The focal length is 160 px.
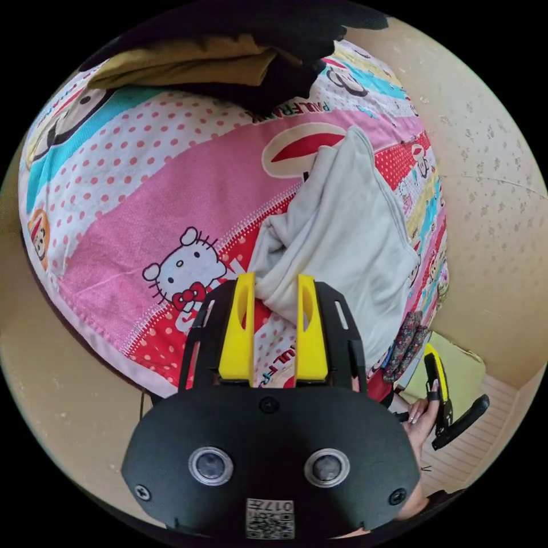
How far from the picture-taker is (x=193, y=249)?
0.519 ft

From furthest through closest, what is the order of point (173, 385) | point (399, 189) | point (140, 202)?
point (399, 189), point (173, 385), point (140, 202)

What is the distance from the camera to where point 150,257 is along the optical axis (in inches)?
5.25

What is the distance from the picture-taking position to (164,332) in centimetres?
14.7

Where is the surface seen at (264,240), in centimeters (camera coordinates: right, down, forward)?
(-1.4, -4.7, 18.7)

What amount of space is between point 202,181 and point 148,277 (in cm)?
11.7

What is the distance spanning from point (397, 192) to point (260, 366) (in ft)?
1.671

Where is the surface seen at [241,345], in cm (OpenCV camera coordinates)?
(-1.7, 3.1, 7.3)

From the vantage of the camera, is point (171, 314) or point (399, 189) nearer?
point (171, 314)

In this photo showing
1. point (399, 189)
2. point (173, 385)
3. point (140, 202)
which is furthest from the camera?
point (399, 189)

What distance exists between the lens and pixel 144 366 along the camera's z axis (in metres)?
0.144

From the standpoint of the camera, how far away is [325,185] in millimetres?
174

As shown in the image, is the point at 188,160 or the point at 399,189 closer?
the point at 188,160

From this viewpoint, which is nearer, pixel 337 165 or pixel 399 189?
pixel 337 165

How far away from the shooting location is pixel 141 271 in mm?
127

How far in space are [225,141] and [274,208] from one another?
0.104m

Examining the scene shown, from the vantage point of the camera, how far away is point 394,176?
0.298 metres

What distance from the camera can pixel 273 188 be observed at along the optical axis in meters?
0.185

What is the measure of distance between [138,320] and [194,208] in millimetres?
135

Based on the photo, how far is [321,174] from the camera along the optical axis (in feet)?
0.570

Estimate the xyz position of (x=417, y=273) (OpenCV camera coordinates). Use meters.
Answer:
(0.589, -0.026, 0.513)

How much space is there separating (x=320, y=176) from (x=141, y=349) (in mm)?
302

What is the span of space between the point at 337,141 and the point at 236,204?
222 millimetres
